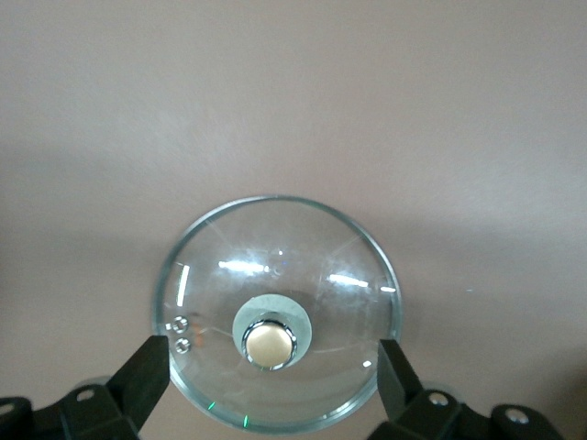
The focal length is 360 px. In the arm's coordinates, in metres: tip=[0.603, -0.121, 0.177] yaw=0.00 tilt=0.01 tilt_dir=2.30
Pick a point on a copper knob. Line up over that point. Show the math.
Copper knob: pixel (270, 342)
Spot straight below the gripper: (288, 273)
Error right in the image ≈ -0.013 m
Error up in the image ≈ -0.044 m
Image right, in the arm's axes = (cos(yaw), sin(yaw)) = (cos(0.00), sin(0.00)) = (1.000, 0.000)
Image up, in the arm's axes = (-sin(yaw), cos(yaw)) = (0.000, 1.000)
Move = error right * image right + error up * image up = -0.013 * (1.000, 0.000) + (-0.044) * (0.000, 1.000) = (-0.013, -0.044) m
Target = tip + move = (0.603, -0.121) + (-0.013, -0.044) = (0.590, -0.165) m
Distance to move = sqrt((-0.013)^2 + (-0.044)^2) = 0.046 m
Lined up already (within 0.02 m)? 0.046 >= 0.02, so no
